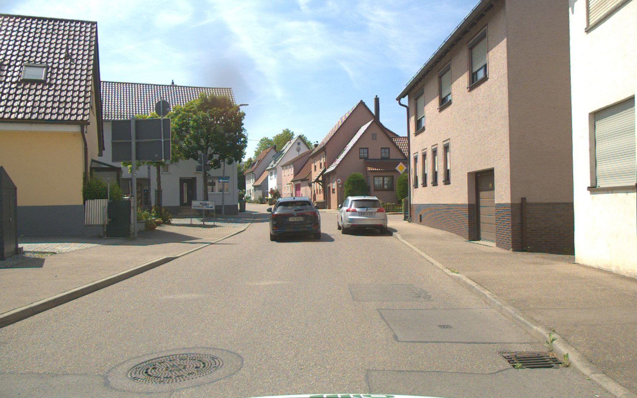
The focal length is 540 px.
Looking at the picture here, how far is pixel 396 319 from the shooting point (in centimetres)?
668

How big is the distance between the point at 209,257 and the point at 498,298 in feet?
27.8

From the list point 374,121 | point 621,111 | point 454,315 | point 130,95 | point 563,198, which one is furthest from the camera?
point 374,121

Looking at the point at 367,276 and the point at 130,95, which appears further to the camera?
the point at 130,95

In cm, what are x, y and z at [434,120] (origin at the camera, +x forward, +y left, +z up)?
(2187, -453, 293)

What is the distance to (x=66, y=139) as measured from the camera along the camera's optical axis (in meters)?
18.9

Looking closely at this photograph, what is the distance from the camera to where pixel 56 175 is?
18760 millimetres

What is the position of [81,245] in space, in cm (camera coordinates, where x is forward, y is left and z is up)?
(1598, 724, -142)

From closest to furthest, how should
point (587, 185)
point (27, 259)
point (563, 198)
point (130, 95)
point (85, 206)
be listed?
point (587, 185)
point (27, 259)
point (563, 198)
point (85, 206)
point (130, 95)

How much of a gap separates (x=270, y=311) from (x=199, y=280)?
3.55 m

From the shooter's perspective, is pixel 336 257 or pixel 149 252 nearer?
pixel 336 257

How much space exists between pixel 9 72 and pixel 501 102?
17.1m

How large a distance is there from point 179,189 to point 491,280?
111 ft

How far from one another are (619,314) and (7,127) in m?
18.5

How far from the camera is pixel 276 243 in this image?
56.4 ft

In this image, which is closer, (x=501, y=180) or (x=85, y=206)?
(x=501, y=180)

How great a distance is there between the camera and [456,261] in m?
11.9

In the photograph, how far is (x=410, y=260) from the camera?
12655mm

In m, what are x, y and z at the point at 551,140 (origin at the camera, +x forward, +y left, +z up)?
(14.19, -6.03, 1.39)

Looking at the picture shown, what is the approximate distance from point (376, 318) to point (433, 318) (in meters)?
0.72

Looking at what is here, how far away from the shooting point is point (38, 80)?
20869mm

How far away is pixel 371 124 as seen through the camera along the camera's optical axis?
51181 mm

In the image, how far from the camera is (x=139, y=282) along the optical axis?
10.4 metres
